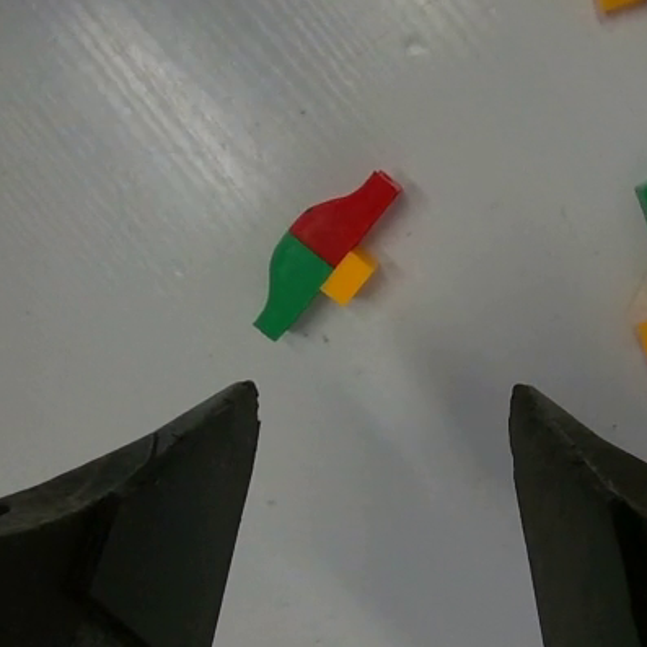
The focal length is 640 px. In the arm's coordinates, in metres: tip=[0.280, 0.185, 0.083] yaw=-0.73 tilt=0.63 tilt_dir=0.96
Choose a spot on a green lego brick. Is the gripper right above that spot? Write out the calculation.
Green lego brick: pixel (299, 272)
Where the gripper would land: (410, 322)
Error right in the image ≈ -0.034 m
Error up in the image ≈ 0.020 m
Image right, in the arm's axes = (cos(yaw), sin(yaw)) = (cos(-0.73), sin(-0.73)) = (0.745, -0.667)
Image up, in the arm's axes = (-sin(yaw), cos(yaw)) = (0.667, 0.745)
Move = error right · image right + error up · image up = -0.034 · (0.745, -0.667) + 0.020 · (0.667, 0.745) = (-0.012, 0.038) m
Goal = tip + move = (0.280, 0.185) + (-0.012, 0.038) = (0.268, 0.223) m
Distance to move = √((-0.012)² + 0.038²) = 0.040 m
Lined up (within 0.02 m)? 0.040 ≥ 0.02, so no
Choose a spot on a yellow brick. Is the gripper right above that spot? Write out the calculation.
Yellow brick: pixel (356, 266)
Where the gripper would land: (410, 322)
Error right in the image ≈ -0.015 m
Error up in the image ≈ 0.021 m
Image right, in the arm's axes = (cos(yaw), sin(yaw)) = (cos(-0.73), sin(-0.73)) = (0.745, -0.667)
Image up, in the arm's axes = (-sin(yaw), cos(yaw)) = (0.667, 0.745)
Move = error right · image right + error up · image up = -0.015 · (0.745, -0.667) + 0.021 · (0.667, 0.745) = (0.003, 0.026) m
Goal = tip + move = (0.280, 0.185) + (0.003, 0.026) = (0.283, 0.211) m
Distance to move = √(0.003² + 0.026²) = 0.026 m
Lined up (within 0.02 m)? 0.026 ≥ 0.02, so no
